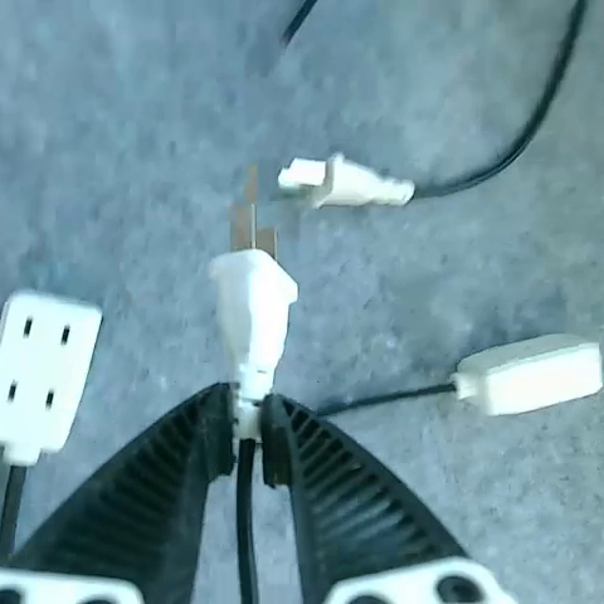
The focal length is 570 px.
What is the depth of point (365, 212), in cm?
22.8
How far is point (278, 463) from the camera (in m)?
0.113
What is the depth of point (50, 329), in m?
0.186
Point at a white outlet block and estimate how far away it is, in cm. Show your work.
Pixel: (39, 370)
Endpoints: (14, 466), (56, 296)
Size in the image = √((56 − 14)² + (466 − 296)²) = 175 px
Actual size ≈ 6.0 cm
Depth = focal length × actual size / size in the image = 570 × 6.0 / 175 = 19.5 cm
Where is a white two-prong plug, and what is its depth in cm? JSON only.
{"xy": [253, 303], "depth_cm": 13.3}
